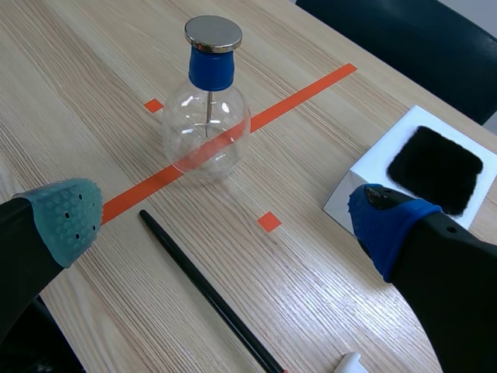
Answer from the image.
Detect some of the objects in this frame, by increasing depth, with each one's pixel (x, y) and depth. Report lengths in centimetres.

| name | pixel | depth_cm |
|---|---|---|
| black chair | [35, 343] | 24.0 |
| black stick | [246, 336] | 25.7 |
| clear glass bottle | [206, 121] | 28.1 |
| white box | [371, 168] | 29.0 |
| black chair | [428, 42] | 53.6 |

